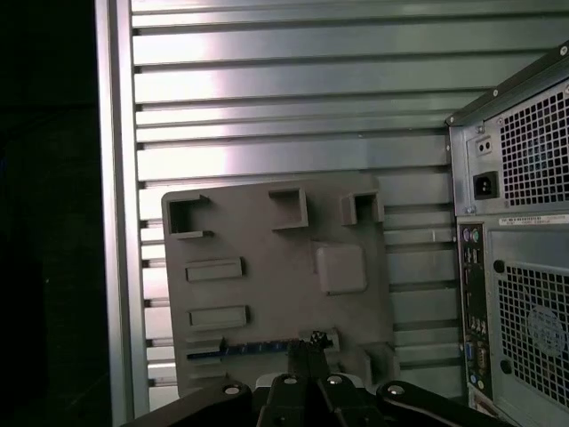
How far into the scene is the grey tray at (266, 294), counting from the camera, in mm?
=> The camera is 347 millimeters from the grey tray at (266, 294).
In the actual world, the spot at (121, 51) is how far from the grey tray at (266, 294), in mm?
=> Close to 289 millimeters.
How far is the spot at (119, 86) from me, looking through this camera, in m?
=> It's about 0.359 meters away.
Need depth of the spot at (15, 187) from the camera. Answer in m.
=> Maybe 1.172 meters.
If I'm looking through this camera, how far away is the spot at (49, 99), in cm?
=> It's roughly 117.9 centimeters from the lens.
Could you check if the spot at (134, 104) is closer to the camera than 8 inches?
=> no
